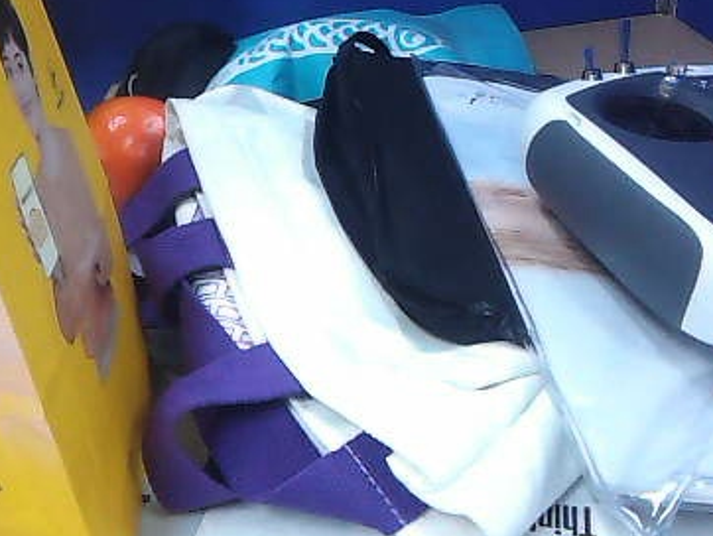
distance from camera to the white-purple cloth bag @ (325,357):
33 centimetres
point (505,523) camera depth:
28 centimetres
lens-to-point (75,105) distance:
32 centimetres
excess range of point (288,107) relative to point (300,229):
11 centimetres
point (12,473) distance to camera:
26 centimetres
